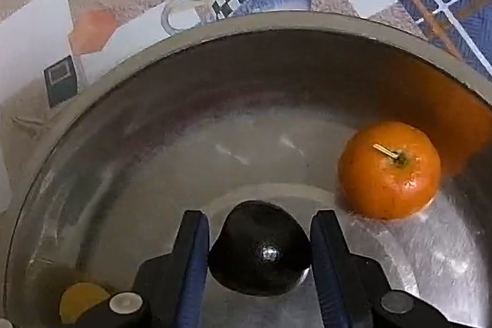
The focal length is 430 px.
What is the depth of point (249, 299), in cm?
16.1
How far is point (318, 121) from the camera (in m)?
0.17
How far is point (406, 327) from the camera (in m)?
0.07
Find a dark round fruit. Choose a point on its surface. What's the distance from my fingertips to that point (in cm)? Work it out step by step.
Where the fingertips would meet: pixel (258, 231), depth ≈ 12.9 cm
Dark round fruit: pixel (262, 252), depth ≈ 11.4 cm
Forward = object depth - fingertip depth = 11.4 - 12.9 = -1.5 cm
Right of the fingertips ≈ 0.1 cm
Down from the fingertips ≈ 0.2 cm
Distance = √(forward² + right² + down²) = √((-1.5)² + 0.1² + 0.2²) = 1.5 cm
